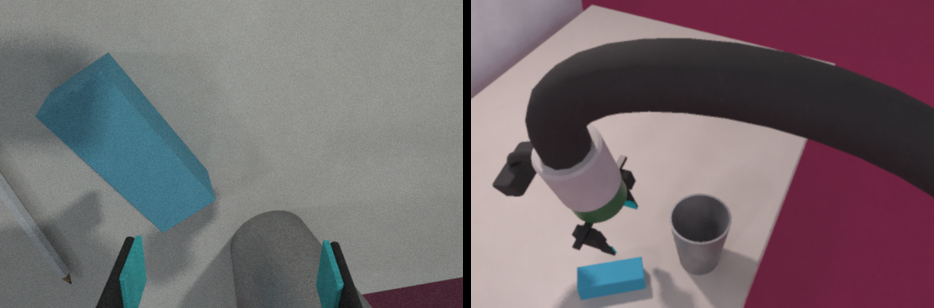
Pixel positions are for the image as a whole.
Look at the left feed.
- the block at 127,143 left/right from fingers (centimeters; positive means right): -4.8
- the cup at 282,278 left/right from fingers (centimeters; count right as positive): 2.6
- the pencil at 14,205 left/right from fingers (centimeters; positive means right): -11.7
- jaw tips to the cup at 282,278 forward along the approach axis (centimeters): 4.4
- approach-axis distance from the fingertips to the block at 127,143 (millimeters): 49
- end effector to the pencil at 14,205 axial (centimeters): 5.9
